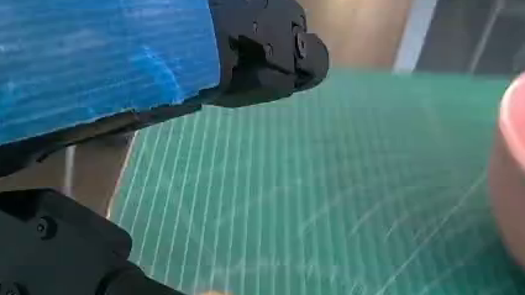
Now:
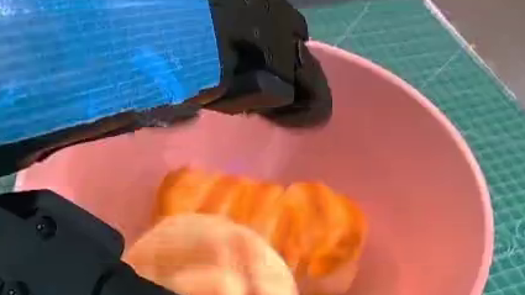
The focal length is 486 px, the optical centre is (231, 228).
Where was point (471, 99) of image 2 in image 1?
out of view
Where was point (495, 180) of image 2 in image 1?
out of view
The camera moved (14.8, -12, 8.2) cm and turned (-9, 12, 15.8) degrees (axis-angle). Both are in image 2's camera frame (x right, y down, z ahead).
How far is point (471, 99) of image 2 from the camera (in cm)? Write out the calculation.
Same point in image 1: out of view, so can't triangulate
Estimated depth ~ 38.3 cm
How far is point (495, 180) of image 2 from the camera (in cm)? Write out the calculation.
Same point in image 1: out of view, so can't triangulate
Estimated depth ~ 33.6 cm
